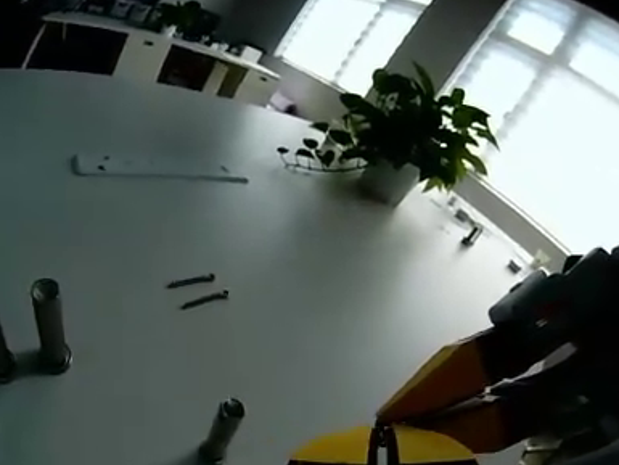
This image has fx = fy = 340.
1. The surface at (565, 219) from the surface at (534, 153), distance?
about 0.53 m
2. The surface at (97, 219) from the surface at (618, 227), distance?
about 2.60 m
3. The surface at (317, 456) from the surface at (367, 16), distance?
about 3.88 m
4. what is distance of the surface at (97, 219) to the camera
about 0.32 m
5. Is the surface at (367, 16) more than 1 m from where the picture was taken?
yep
